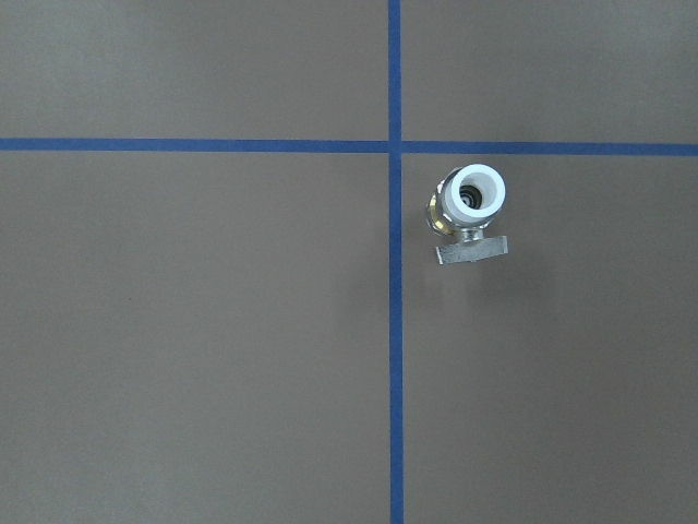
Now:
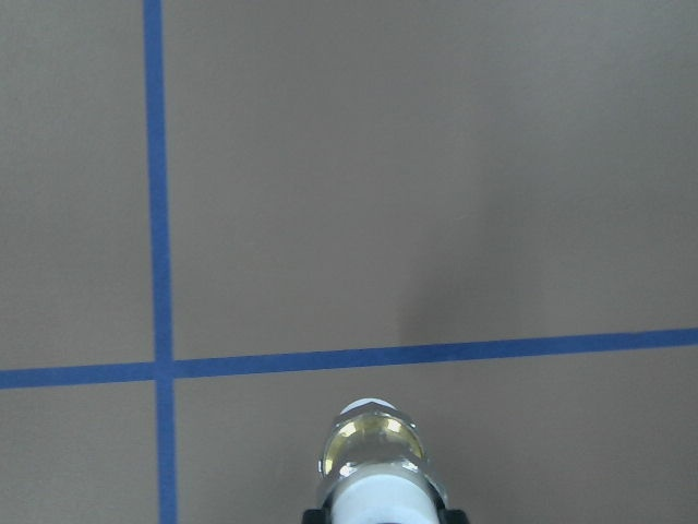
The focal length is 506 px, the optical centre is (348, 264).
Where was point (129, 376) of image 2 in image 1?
[368, 151]
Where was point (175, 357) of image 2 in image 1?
[402, 139]
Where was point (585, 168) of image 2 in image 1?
[691, 30]
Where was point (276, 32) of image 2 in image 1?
out of view
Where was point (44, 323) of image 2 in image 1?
[314, 112]
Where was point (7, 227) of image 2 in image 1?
[293, 47]
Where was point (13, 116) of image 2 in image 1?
out of view
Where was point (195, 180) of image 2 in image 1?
[420, 23]
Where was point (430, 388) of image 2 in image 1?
[577, 175]
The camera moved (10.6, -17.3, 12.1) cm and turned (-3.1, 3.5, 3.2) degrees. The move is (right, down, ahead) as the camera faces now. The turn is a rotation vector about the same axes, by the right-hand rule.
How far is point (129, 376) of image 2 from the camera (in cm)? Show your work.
In image 1: (368, 151)
Lens distortion: small
Corrected for the turn = (368, 151) rotated by (3.1, -3.5, -3.2) degrees = (330, 122)
Shift in y = 122 - 376 = -254 px
Pixels from centre = 122 - 264 = -142 px
Depth = (focal length * move down - pixels from centre * move ahead) / shift = (506 * (-17.3) - (-142) * 12.1) / (-254) = (-8753.8 - (-1718.2)) / (-254) = -7035.6 / (-254) = 27.7 cm
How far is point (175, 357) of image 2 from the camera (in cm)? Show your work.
In image 1: (402, 139)
Lens distortion: small
Corrected for the turn = (402, 139) rotated by (3.1, -3.5, -3.2) degrees = (364, 108)
Shift in y = 108 - 357 = -249 px
Pixels from centre = 108 - 264 = -156 px
Depth = (focal length * move down - pixels from centre * move ahead) / shift = (506 * (-17.3) - (-156) * 12.1) / (-249) = (-8753.8 - (-1887.6)) / (-249) = -6866.2 / (-249) = 27.6 cm
